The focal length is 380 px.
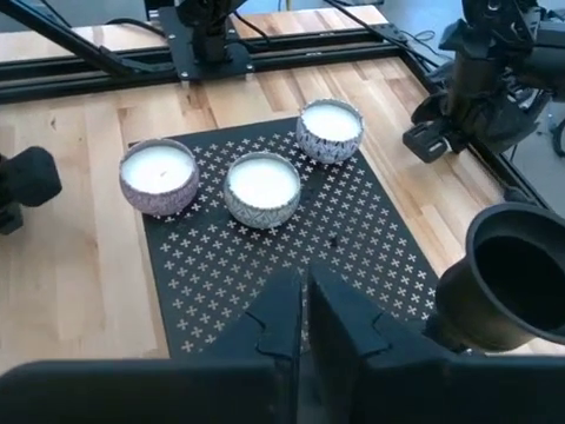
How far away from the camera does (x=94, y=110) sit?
1.843 feet

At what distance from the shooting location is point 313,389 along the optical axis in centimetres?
23.4

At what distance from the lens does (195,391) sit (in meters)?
0.03

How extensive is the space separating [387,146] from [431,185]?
0.09 m

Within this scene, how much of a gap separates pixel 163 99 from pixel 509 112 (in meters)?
0.49

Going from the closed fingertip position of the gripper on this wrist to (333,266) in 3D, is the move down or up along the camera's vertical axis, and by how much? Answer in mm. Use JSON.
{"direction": "down", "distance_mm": 24}

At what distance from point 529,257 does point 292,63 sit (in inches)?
25.54

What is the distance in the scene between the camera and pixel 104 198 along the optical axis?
0.48 meters

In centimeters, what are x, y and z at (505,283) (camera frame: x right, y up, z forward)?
(5.6, -1.8, 9.6)

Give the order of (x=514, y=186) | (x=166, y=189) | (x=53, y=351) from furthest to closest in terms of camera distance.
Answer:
(x=514, y=186)
(x=53, y=351)
(x=166, y=189)

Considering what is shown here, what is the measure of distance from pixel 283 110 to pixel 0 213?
16.15 inches

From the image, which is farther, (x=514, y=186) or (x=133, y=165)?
(x=514, y=186)

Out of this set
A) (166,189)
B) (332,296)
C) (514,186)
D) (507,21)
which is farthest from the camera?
(514,186)

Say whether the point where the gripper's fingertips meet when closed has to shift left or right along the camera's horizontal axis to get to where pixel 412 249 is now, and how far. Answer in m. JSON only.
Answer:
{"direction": "right", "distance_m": 0.102}

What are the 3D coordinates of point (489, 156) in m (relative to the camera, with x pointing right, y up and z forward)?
(0.319, 0.086, 0.597)

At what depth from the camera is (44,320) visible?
1.255 feet

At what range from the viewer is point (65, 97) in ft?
1.87

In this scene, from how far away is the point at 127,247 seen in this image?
0.44 metres

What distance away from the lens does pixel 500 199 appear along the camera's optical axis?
56.4 centimetres

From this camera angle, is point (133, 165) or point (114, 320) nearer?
point (133, 165)

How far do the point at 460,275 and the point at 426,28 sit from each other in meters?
2.93

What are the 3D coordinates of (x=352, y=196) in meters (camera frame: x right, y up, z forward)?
(0.063, 0.014, 0.347)

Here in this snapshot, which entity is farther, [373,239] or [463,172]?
[463,172]

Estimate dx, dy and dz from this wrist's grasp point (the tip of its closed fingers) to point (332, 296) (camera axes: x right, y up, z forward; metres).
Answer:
(0.004, 0.001, -0.026)

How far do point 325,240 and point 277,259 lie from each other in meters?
0.04

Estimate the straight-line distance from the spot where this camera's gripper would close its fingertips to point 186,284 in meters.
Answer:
0.19

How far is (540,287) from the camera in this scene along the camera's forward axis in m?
0.09
